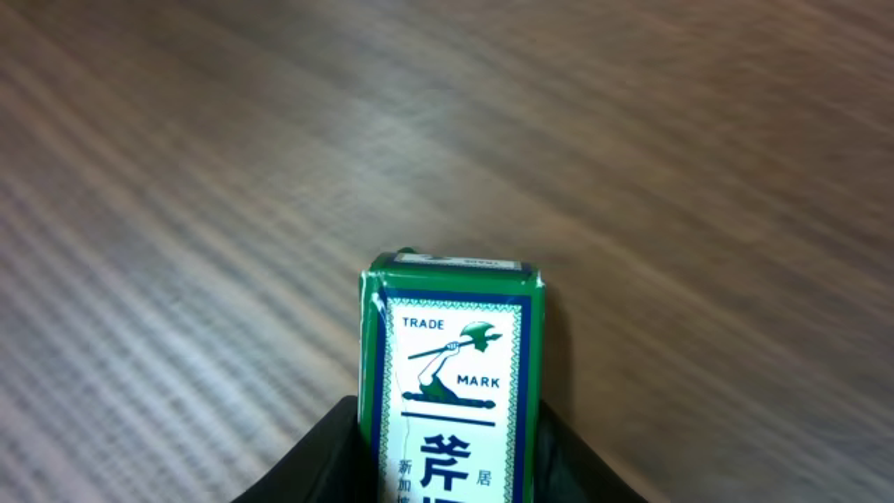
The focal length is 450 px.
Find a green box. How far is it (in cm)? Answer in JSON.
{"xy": [451, 309], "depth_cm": 7.8}
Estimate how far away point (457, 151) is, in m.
0.108
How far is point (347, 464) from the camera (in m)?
0.076
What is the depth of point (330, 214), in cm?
11.1
